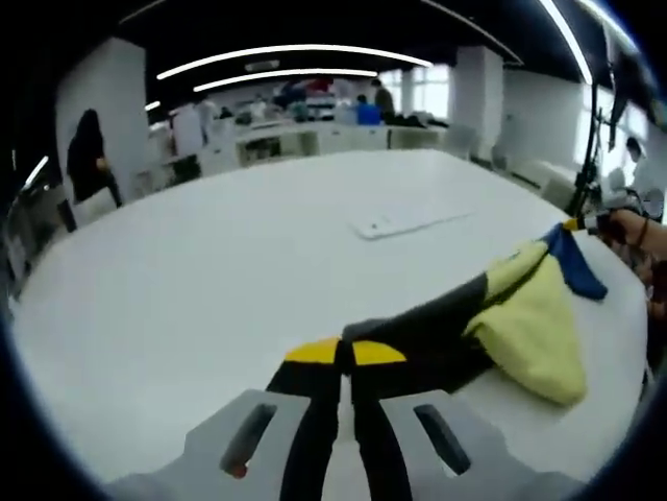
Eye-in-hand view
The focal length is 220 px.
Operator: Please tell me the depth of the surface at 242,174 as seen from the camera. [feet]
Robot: 2.3
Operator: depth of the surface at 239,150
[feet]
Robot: 5.8
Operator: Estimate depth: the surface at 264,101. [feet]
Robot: 15.5
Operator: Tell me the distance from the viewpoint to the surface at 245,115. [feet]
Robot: 15.3
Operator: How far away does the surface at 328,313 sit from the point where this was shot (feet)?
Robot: 0.8
